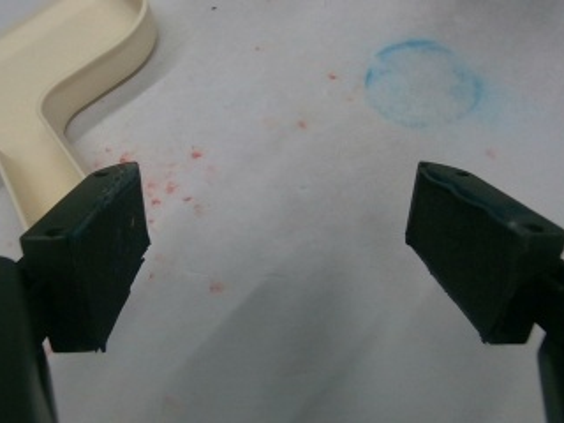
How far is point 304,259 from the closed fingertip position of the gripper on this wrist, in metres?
0.034

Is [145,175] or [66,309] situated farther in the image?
[145,175]

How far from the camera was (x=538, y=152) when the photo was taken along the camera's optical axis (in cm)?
14.2

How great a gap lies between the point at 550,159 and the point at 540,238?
0.287 ft

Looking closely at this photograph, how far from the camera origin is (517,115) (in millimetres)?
150

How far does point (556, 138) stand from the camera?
0.144 metres

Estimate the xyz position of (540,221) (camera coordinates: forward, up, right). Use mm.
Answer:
(75, -2, 49)

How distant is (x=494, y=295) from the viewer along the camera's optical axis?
79 millimetres

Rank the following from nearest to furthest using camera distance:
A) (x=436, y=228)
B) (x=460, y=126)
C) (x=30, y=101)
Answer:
(x=436, y=228) < (x=460, y=126) < (x=30, y=101)

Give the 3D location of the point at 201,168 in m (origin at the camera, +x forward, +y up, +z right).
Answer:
(0.155, 0.018, -0.033)

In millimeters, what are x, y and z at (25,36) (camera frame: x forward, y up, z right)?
(211, 102, -149)

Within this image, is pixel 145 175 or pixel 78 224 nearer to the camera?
pixel 78 224

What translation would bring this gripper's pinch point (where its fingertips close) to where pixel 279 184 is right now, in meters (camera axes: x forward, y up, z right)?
(0.040, 0.006, 0.001)

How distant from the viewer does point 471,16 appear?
176 mm

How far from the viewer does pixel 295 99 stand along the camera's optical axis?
16.6cm

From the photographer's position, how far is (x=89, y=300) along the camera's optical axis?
0.073 meters

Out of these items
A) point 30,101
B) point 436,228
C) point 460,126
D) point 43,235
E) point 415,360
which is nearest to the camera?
point 43,235

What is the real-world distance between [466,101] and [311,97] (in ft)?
0.202

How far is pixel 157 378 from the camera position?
0.119 m

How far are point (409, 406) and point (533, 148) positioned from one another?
0.100m

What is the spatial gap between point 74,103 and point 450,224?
165 mm

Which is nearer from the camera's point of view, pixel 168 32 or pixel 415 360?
pixel 415 360

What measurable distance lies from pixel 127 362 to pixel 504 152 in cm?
15.1

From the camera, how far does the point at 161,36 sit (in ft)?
0.648

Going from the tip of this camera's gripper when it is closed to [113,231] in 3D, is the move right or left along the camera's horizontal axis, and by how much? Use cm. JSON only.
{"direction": "left", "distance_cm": 3.6}

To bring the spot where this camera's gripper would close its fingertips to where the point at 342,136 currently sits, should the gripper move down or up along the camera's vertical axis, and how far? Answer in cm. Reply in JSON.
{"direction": "up", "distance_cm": 2.5}

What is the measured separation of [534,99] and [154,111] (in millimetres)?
157
